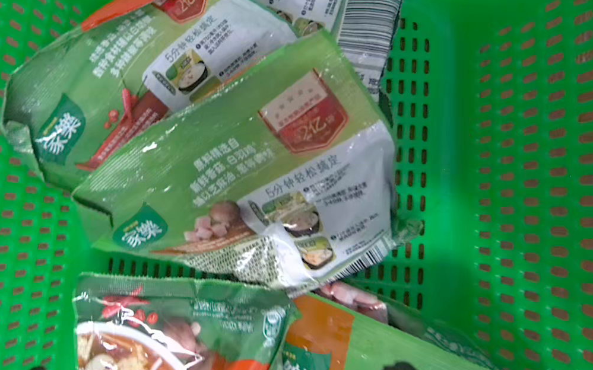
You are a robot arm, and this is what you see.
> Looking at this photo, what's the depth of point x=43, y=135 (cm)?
15.4 cm
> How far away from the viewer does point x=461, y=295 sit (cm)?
22.0 cm
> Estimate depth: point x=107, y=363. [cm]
19.6 cm
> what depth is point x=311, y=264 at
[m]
0.184 m
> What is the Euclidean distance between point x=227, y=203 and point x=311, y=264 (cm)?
5.0 cm
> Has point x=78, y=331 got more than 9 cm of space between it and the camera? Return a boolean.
True
